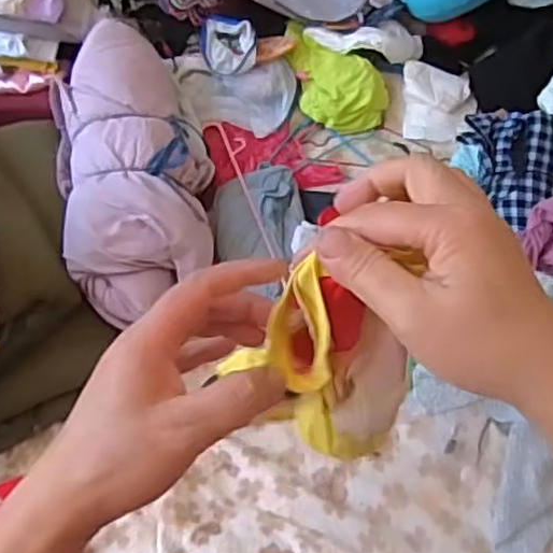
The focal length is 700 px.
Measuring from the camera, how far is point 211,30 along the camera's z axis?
3.676 feet

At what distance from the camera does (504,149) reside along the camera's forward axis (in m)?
0.925

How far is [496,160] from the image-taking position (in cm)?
92.7

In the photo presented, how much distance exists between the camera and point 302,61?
1.150m

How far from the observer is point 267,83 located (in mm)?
1125

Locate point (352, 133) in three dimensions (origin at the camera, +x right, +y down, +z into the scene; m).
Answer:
(0.124, -0.230, 1.111)

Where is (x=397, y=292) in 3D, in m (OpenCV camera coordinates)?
(0.053, 0.006, 0.302)

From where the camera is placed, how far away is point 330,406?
1.533 feet

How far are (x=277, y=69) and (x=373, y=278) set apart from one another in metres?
0.884

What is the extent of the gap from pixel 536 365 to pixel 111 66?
0.858m

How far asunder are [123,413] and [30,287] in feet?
1.893

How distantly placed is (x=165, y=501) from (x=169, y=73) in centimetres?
64.2

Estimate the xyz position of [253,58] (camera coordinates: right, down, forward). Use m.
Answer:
(-0.034, -0.350, 1.120)

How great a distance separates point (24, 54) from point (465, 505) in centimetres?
89.0

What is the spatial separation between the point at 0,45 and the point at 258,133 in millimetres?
395

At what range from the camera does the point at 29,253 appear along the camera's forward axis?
2.923 ft

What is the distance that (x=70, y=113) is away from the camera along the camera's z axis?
99.3cm

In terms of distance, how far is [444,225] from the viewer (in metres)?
0.305
